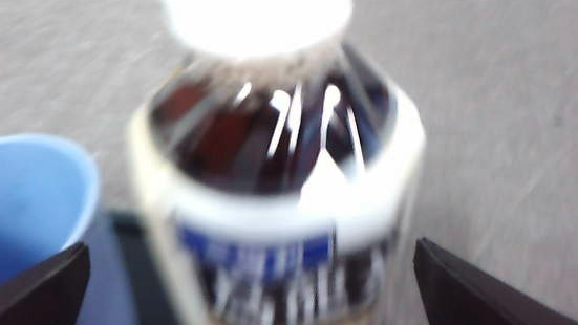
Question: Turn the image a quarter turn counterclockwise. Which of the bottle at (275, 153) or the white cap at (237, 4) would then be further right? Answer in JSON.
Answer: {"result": "the bottle"}

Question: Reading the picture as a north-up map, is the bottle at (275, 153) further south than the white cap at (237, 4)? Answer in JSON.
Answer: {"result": "yes"}

